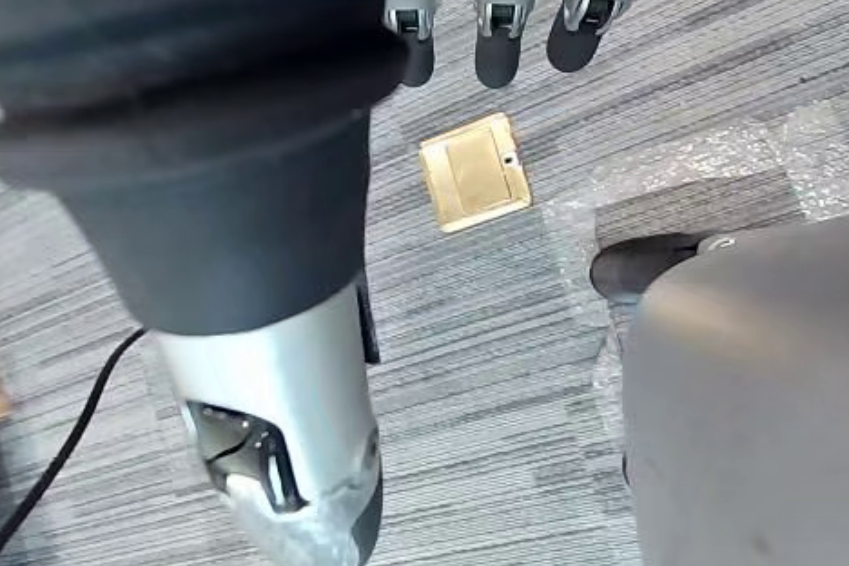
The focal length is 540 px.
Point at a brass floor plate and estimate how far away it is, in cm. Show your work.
Location: (472, 167)
Edges: (460, 128), (488, 218)
Apparent size = sqrt((488 - 460)**2 + (218 - 128)**2) = 94 px
Real size ~ 11.2 cm
Depth = focal length * real size / apparent size = 540 * 11.2 / 94 = 64.3 cm
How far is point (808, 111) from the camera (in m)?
0.549
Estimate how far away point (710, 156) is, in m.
0.575
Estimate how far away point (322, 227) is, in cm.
6.3
